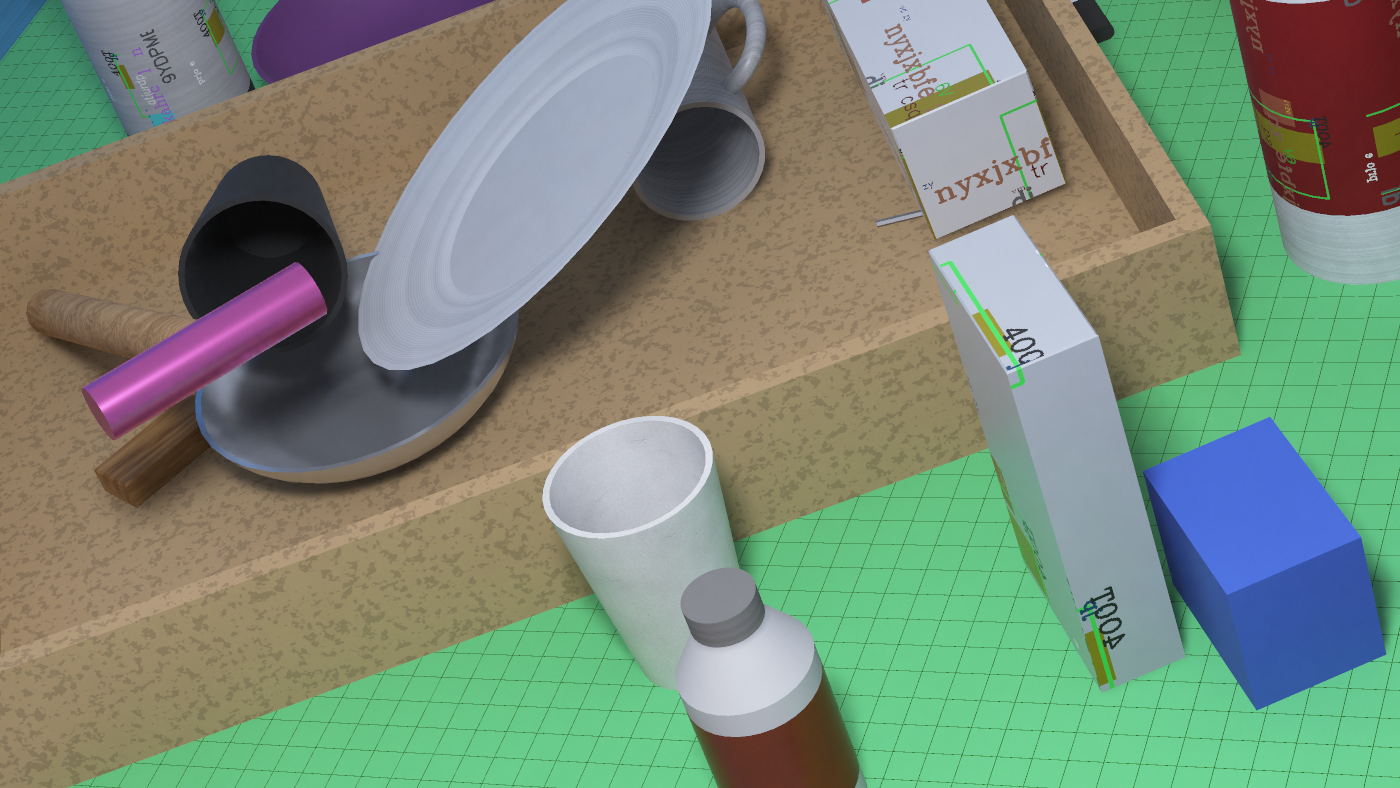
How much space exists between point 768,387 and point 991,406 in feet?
0.483

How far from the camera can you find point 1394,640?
4.081 feet

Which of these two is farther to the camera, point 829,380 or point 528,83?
point 528,83

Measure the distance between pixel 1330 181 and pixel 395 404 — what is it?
0.468 metres

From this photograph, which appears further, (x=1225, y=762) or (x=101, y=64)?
(x=101, y=64)

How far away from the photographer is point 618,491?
1.338 meters

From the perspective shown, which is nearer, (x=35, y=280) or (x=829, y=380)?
(x=829, y=380)

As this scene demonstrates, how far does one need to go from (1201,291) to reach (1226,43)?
9.91 inches

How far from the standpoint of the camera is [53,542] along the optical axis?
1.545 meters

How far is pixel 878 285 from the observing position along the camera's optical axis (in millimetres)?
1510

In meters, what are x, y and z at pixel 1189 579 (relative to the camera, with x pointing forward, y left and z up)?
(1.262, -0.197, -0.075)

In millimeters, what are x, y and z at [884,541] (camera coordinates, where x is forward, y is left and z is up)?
(1375, -81, -65)

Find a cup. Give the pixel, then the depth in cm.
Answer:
[263,241], 161.0 cm

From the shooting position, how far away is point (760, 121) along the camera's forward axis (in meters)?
1.647

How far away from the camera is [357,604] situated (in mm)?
1380

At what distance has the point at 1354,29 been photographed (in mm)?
1325

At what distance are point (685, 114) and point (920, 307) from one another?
23.6 cm

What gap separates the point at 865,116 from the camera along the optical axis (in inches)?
63.86
